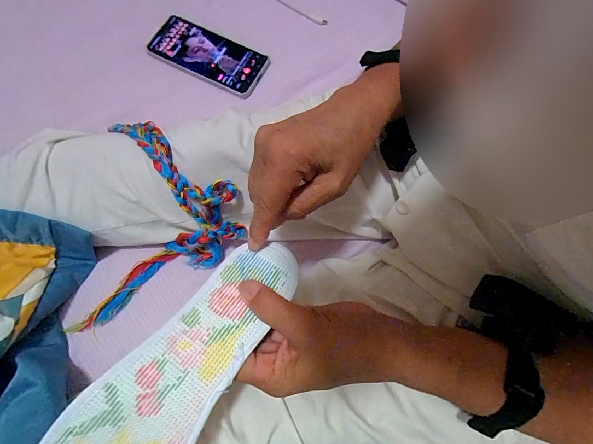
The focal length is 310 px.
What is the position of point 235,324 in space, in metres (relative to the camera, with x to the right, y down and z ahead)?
(-0.042, 0.071, 0.215)

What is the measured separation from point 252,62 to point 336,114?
30.2cm

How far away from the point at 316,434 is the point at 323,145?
0.718 ft

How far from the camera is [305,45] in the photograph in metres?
0.472

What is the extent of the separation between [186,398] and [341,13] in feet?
1.808

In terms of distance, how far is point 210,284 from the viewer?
8.98 inches

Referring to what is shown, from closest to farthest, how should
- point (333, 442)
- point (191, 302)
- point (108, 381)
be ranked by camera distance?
1. point (108, 381)
2. point (191, 302)
3. point (333, 442)

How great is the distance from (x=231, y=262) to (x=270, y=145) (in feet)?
0.315

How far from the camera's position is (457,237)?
298 millimetres

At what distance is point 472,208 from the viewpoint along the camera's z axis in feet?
0.962

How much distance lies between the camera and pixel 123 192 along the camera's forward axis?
0.323 m

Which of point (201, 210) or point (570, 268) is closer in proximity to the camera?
point (570, 268)

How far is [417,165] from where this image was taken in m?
0.329

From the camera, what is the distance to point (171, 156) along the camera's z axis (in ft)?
1.014

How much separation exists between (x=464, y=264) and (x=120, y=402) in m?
0.294

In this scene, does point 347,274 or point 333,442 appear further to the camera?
point 347,274

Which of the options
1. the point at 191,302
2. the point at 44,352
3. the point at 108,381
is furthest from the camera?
the point at 44,352

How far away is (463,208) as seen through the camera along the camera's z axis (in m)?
0.296

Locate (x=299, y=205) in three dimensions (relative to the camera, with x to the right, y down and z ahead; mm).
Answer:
(2, -12, 223)

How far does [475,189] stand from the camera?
29.1 cm

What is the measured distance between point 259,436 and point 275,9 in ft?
1.834

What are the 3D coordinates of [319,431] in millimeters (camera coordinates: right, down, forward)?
(18, 163, 240)

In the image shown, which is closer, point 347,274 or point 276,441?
point 276,441
